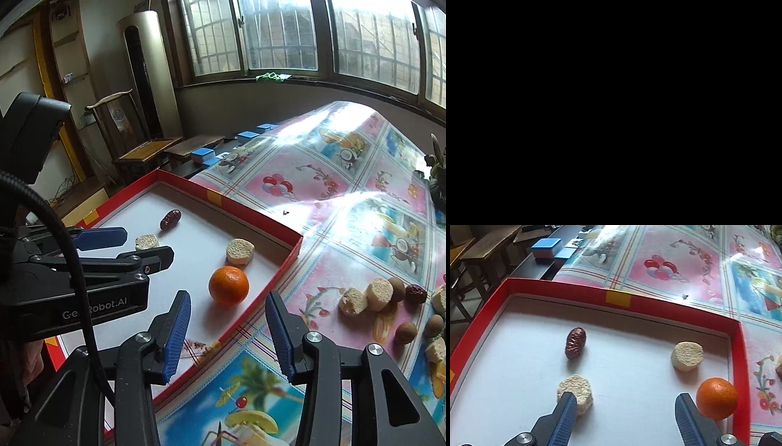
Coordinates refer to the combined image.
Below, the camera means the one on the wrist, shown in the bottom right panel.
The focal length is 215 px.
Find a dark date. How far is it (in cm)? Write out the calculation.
Pixel: (575, 343)
Edge pixels: (572, 360), (578, 327)
Size in the image = sqrt((578 - 572)**2 + (360 - 327)**2) = 34 px
Real size ~ 3.0 cm
Distance from the camera = focal length * real size / size in the image = 215 * 3.0 / 34 = 19.0 cm
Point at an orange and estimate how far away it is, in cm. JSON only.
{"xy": [717, 403], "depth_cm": 14.6}
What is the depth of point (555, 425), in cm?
8.7
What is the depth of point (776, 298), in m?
0.261
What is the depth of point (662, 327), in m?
0.215
